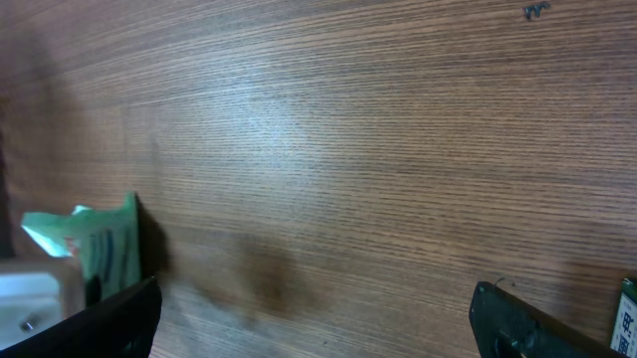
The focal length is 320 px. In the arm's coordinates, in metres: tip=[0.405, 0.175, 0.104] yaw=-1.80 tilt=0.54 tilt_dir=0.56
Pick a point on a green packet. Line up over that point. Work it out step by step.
Green packet: pixel (105, 255)
Where the gripper would land: (388, 225)
Error right in the picture ≈ -0.214 m
Error up in the picture ≈ -0.037 m
Picture right, in the arm's axes = (cos(yaw), sin(yaw)) = (cos(-1.80), sin(-1.80)) = (-0.227, -0.974)
Picture up, in the arm's axes = (-sin(yaw), cos(yaw)) = (0.974, -0.227)
Move = error right * picture right + error up * picture up = -0.214 * (-0.227, -0.974) + (-0.037) * (0.974, -0.227) = (0.013, 0.217) m
New position = tip + move = (0.405, 0.175) + (0.013, 0.217) = (0.418, 0.392) m
Length of the move = sqrt(0.013^2 + 0.217^2) = 0.217 m
Lined up to begin with (within 0.02 m)? 0.217 >= 0.02, so no
